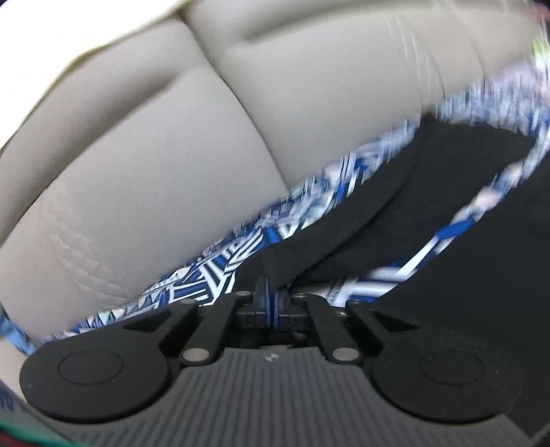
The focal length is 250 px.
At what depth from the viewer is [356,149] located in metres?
0.37

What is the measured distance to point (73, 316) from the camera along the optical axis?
31.6cm

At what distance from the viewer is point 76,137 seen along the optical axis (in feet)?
0.96

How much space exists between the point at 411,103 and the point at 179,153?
38.1 cm

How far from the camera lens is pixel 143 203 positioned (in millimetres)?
312

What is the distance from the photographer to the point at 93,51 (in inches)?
10.31

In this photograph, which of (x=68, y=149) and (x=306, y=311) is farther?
(x=68, y=149)

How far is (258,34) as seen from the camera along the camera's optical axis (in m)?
0.33

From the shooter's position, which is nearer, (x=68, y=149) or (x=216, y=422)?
(x=216, y=422)

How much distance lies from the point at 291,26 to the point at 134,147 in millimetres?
309

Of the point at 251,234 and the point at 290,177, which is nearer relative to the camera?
the point at 251,234

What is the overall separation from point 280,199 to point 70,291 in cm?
37.0

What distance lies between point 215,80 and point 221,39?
0.08 metres

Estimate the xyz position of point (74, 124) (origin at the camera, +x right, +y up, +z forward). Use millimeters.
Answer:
(-301, 142, 285)

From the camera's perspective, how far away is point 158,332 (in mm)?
63

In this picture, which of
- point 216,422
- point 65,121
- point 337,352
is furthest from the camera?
point 65,121

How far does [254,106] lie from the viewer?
34.6 cm

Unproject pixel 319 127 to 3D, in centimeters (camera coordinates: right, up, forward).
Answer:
(7.0, 13.4, 35.7)

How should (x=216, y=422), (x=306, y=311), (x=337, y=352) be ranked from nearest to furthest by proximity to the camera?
(x=216, y=422), (x=337, y=352), (x=306, y=311)

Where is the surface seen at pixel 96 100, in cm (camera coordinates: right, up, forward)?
(-26.2, 17.7, 28.7)

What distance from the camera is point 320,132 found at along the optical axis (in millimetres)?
359

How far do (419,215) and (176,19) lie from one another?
0.45 m

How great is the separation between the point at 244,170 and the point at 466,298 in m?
0.30
